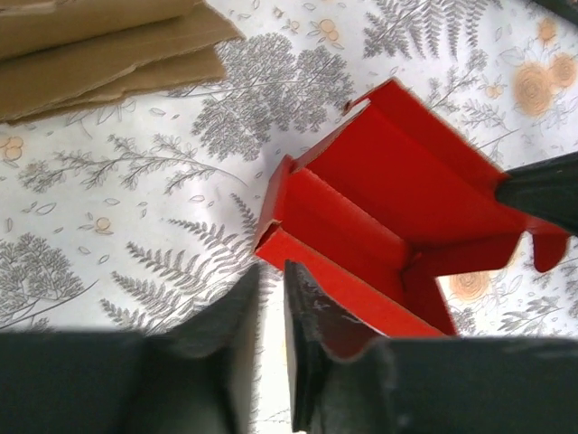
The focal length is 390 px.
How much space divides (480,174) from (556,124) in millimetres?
219

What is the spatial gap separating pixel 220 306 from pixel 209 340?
22 mm

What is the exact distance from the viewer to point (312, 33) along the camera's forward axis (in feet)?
0.90

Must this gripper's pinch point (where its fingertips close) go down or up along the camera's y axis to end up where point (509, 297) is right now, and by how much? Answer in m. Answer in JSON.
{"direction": "down", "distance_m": 0.048}

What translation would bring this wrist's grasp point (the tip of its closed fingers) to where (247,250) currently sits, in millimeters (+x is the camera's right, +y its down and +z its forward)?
(-21, 2, 110)

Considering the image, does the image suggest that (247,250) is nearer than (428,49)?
Yes

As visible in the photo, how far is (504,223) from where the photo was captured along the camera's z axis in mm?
219

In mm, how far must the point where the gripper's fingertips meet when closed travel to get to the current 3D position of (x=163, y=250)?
118

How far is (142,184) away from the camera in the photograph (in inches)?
9.36

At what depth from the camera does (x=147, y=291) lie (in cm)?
23.9

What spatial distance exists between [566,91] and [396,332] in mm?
295

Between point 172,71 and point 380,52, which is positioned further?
point 380,52

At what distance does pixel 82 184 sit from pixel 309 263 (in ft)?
0.47

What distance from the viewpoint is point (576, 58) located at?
0.36 m

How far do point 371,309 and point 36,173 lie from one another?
8.02 inches

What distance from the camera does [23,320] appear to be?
0.22 metres

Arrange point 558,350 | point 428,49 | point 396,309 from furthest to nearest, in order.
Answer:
1. point 428,49
2. point 396,309
3. point 558,350

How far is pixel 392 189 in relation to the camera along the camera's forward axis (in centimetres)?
24.2

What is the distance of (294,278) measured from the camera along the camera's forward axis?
119mm

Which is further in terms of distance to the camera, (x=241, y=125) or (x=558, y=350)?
(x=241, y=125)

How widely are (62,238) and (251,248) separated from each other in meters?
0.11

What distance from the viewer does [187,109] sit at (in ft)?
0.81

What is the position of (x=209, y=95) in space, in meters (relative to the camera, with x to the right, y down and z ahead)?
(-0.052, -0.079, 0.251)

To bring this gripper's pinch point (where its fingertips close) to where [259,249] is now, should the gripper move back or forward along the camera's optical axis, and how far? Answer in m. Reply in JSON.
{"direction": "forward", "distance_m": 0.046}

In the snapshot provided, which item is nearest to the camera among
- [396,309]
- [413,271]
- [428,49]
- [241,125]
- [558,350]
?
[558,350]

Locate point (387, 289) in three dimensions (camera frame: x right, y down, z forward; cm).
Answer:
(6.5, 4.8, 25.7)

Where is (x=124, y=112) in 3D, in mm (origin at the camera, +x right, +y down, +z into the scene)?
(-101, -64, 234)
